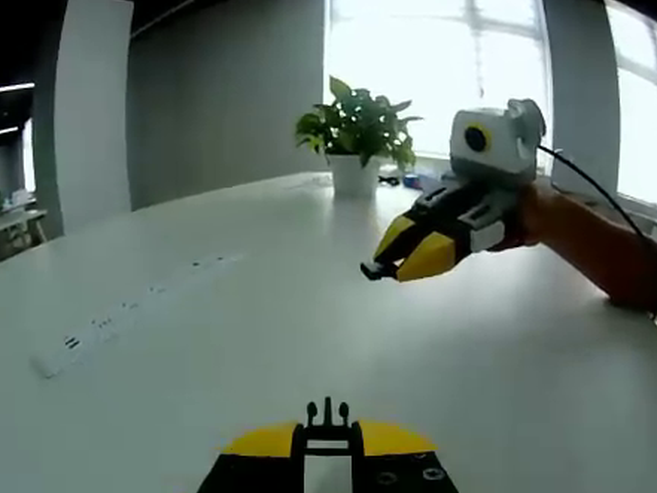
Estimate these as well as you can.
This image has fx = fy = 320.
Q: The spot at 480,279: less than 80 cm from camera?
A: yes
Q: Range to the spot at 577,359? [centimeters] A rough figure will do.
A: approx. 19 cm
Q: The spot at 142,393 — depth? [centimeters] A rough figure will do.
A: approx. 16 cm
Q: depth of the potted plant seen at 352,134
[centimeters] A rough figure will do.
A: approx. 79 cm
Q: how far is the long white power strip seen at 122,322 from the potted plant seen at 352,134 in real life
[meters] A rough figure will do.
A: approx. 0.71 m
